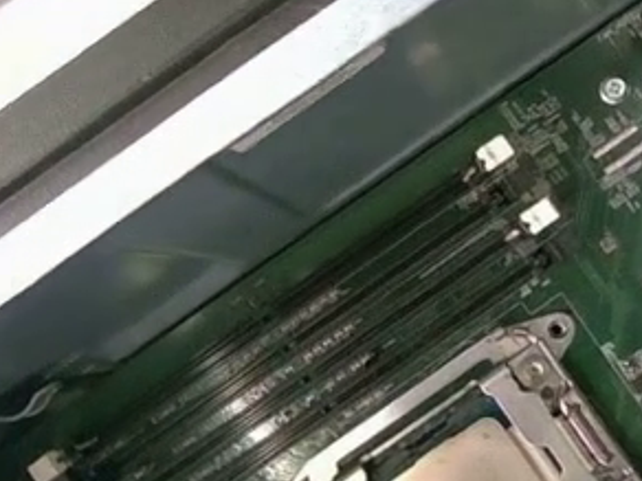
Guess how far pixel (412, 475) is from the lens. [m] 0.235 m
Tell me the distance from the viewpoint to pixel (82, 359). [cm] 23.2 cm
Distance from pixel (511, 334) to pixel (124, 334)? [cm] 10.3 cm
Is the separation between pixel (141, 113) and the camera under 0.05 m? no
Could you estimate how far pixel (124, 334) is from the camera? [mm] 232 mm
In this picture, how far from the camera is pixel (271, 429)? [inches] 9.8 in
